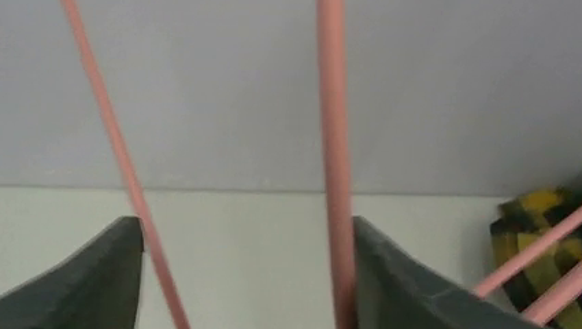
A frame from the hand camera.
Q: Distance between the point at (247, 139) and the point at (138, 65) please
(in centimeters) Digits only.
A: 13
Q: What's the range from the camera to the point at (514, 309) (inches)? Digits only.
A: 23
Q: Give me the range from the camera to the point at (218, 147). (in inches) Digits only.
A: 22
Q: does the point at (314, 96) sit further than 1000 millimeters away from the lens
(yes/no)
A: No
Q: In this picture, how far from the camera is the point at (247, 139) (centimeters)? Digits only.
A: 54
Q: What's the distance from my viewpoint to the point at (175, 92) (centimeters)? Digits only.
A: 48
